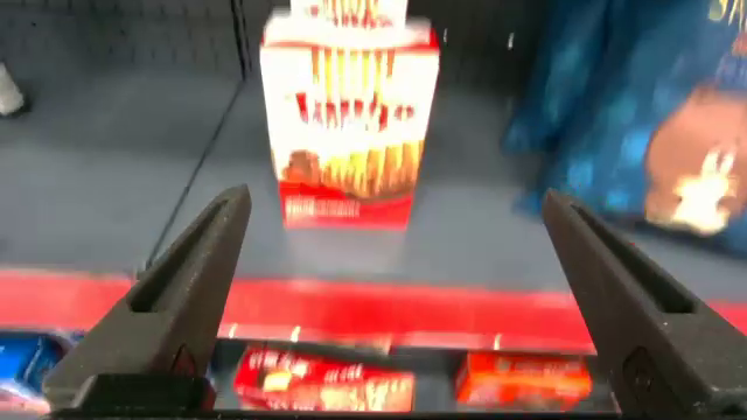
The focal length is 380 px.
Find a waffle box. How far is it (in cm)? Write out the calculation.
Location: (348, 76)
Edge pixels: (267, 119), (427, 123)
Size in pixels = √((427 - 267)² + (123 - 119)²) = 160 px
True size ≈ 9.3 cm
Distance = focal length · true size / size in pixels = 380 · 9.3 / 160 = 22.1 cm
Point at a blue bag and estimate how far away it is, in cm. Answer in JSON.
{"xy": [649, 162], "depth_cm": 24.7}
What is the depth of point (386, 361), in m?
0.622
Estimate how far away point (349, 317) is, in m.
0.261
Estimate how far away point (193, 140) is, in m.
0.349
